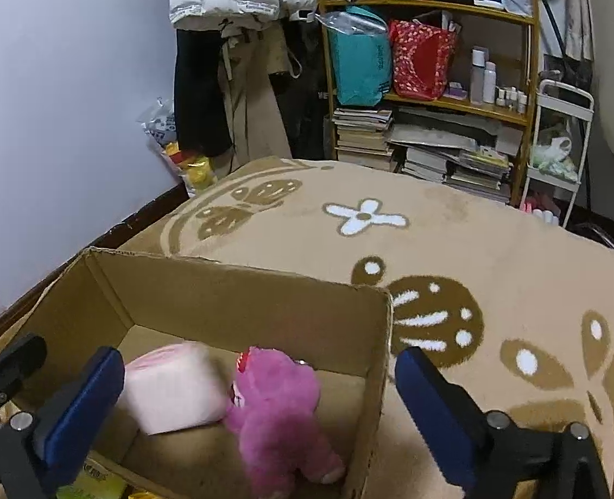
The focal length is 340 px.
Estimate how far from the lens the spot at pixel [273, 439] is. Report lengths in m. 0.186
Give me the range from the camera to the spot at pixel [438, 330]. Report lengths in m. 0.295
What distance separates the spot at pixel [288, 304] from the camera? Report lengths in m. 0.225
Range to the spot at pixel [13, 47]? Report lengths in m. 0.563
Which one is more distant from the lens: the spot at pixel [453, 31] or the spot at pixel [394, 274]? spot at pixel [453, 31]
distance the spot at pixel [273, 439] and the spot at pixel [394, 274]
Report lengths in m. 0.222
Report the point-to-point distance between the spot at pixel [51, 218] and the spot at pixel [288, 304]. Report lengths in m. 1.084
